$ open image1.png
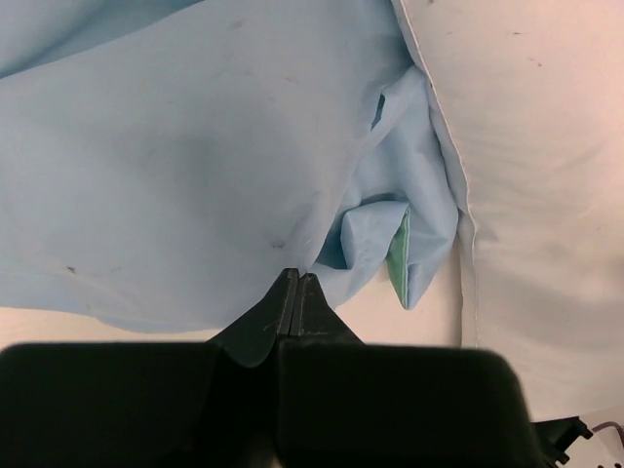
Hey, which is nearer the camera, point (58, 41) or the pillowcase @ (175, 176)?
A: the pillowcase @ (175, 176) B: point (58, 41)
B
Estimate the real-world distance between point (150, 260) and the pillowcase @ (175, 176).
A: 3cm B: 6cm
B
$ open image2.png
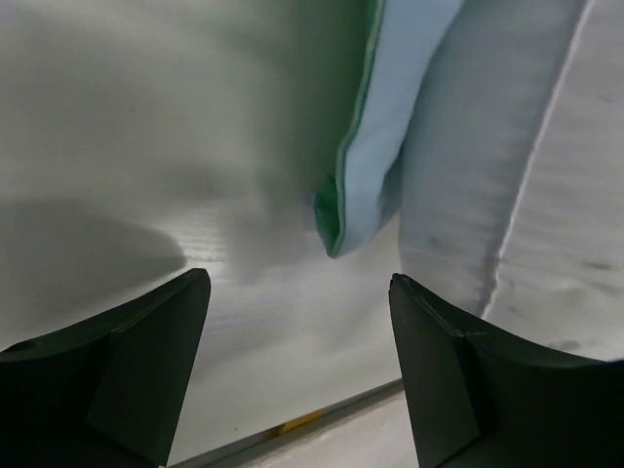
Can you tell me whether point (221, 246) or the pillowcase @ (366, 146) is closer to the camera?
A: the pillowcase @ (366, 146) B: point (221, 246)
A
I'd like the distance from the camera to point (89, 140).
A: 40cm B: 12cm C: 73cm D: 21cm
B
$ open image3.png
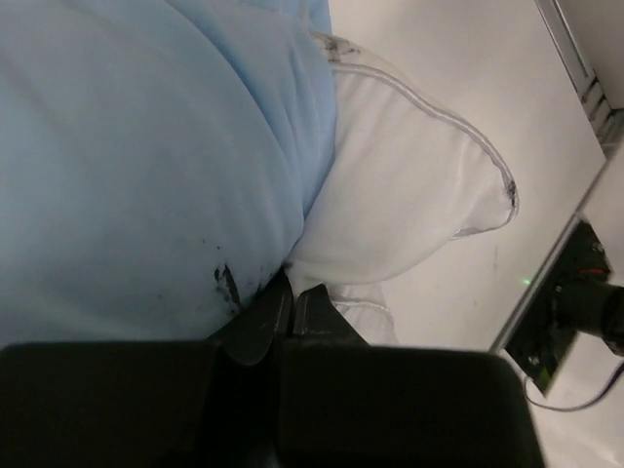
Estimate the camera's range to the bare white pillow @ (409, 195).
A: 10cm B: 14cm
B
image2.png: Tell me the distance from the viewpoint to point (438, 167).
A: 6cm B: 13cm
B
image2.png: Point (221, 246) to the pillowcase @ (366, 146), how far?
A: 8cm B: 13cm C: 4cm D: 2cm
A
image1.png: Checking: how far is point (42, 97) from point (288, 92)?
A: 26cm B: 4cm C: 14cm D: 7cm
C
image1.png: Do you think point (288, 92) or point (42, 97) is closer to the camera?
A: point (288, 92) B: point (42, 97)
B
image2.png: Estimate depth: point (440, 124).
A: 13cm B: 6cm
A
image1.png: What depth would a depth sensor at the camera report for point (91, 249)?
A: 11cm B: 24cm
B
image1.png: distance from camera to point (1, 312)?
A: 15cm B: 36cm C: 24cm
C
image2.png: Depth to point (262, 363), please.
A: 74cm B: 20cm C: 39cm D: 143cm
B
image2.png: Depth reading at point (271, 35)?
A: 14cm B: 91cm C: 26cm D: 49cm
A
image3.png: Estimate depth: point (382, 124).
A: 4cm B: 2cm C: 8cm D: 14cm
D
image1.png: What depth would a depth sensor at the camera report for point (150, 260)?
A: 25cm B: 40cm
A
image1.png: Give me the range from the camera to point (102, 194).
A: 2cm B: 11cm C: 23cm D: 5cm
C
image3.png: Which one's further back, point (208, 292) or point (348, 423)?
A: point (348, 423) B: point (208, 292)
B
